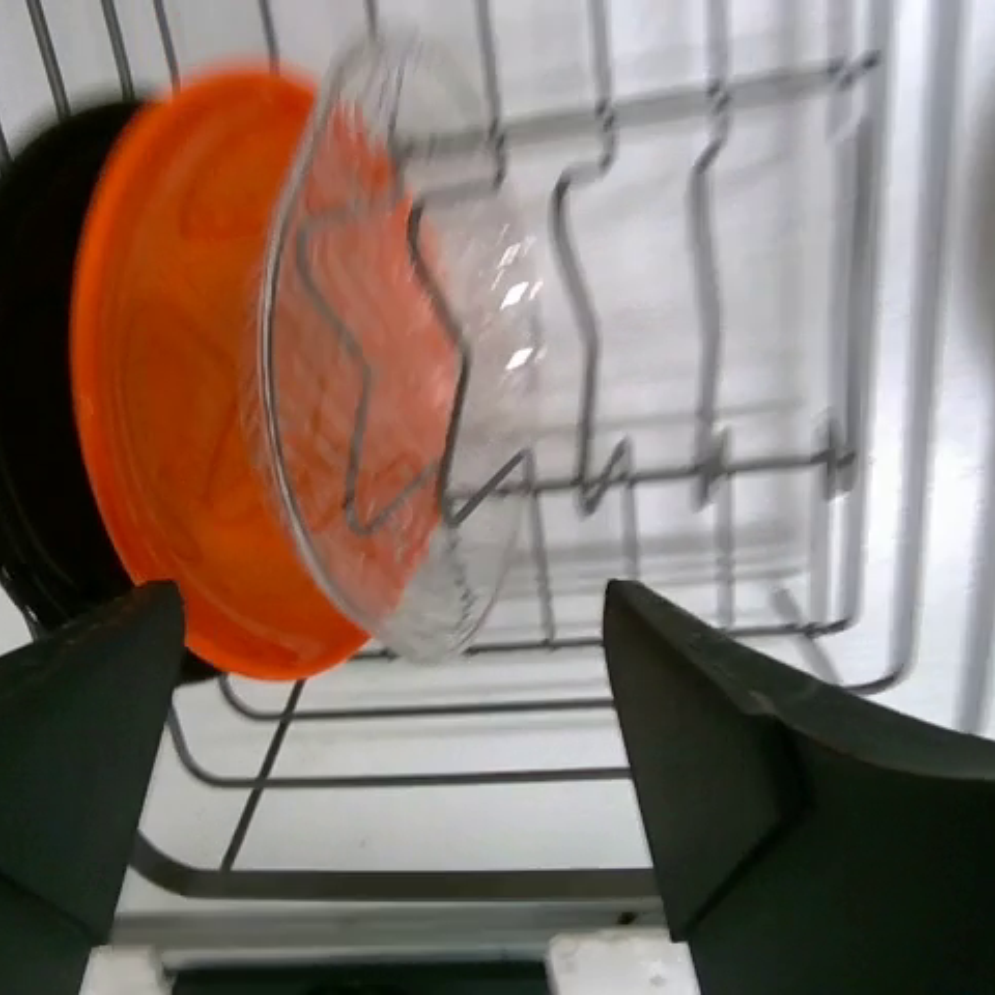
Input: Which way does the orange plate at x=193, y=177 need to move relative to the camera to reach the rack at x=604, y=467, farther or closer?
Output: Farther.
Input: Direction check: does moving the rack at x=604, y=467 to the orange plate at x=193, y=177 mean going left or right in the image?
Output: Left.
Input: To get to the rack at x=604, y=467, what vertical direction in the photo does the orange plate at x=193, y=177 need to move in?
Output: Down.
